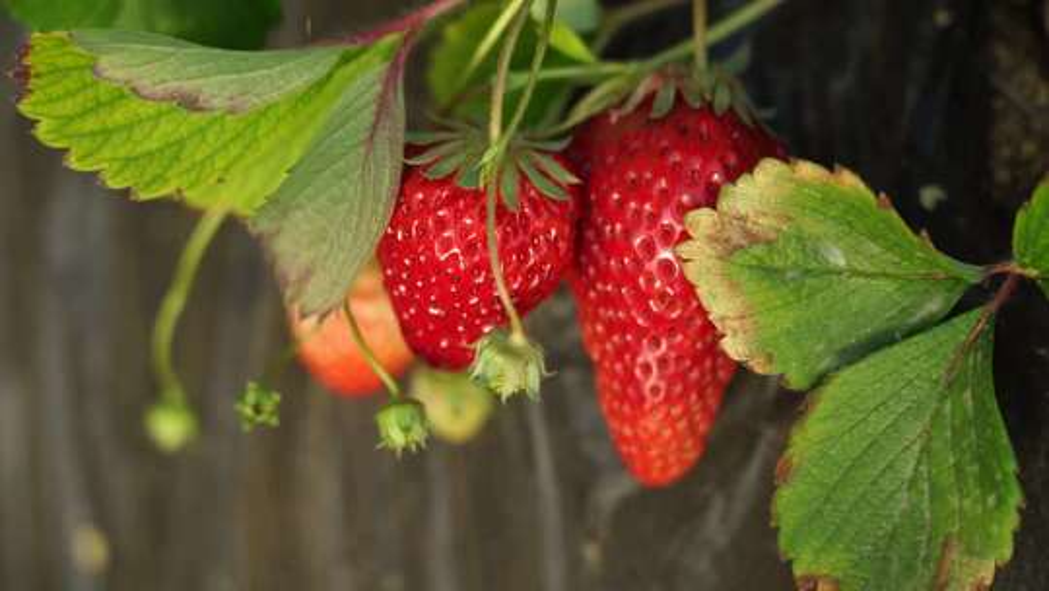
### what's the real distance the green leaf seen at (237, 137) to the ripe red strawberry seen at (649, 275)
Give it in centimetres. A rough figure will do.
About 7 centimetres

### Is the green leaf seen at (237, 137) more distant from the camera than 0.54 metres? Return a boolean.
False

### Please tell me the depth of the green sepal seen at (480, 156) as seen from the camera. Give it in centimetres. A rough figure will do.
About 34 centimetres

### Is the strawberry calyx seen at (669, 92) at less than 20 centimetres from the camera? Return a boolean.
False

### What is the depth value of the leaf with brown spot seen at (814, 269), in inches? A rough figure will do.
About 13 inches

